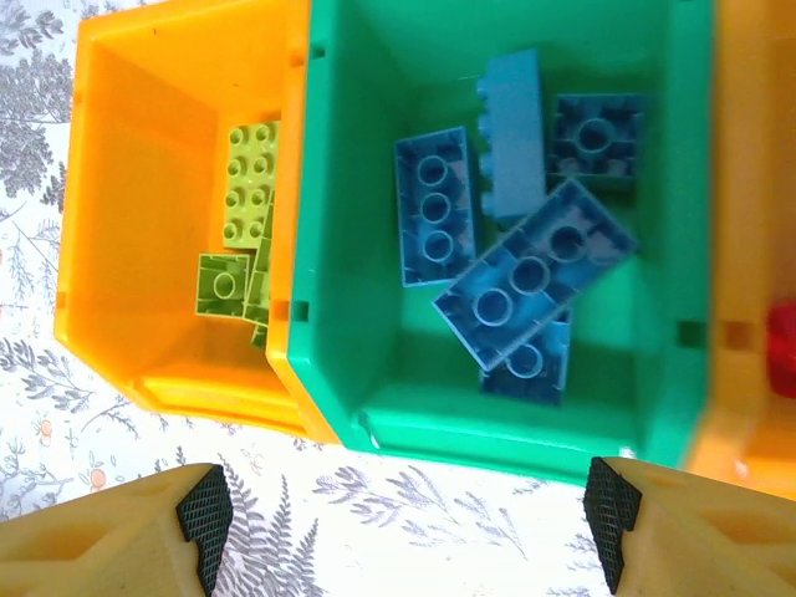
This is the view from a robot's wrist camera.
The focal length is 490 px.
Which one, up or down in the camera frame, makes the tool point straight at the lime green lego at (x=253, y=143)? Reply in plain English. Up, in its own frame.
tool tip to the blue brick at (x=520, y=285), in tool frame
Reply in plain English. 4.0 cm to the right, 0.6 cm up and 8.2 cm forward to reach the blue brick at (x=520, y=285).
What forward distance along the gripper's pointing direction separates the fingertips from the lime green lego at (x=253, y=143)? Reply in plain English. 18.5 cm ahead.
Work out how far the gripper fingertips are from the green bin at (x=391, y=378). Reply in plain English. It measures 12.2 cm.
The lime green lego at (x=253, y=143) sideways from the fingers: how far? Reply in plain English. Roughly 7.4 cm to the left for the lime green lego at (x=253, y=143).
